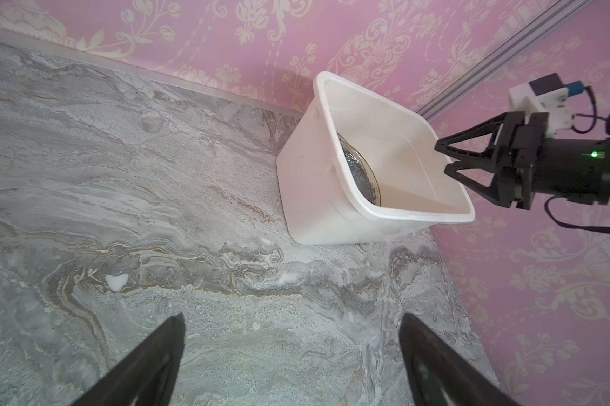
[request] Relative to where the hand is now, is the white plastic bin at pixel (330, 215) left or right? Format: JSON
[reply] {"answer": "right"}
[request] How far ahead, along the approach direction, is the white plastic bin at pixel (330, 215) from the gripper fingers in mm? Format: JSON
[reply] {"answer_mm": 213}
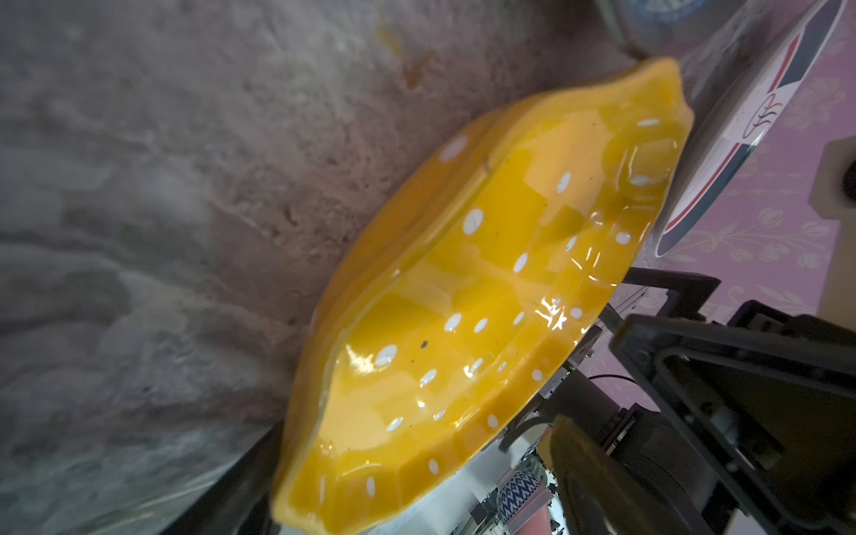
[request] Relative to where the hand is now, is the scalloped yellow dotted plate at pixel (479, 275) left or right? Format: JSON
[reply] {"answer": "right"}
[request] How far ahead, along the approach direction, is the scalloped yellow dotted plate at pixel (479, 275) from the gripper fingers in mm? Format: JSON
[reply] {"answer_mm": 30}
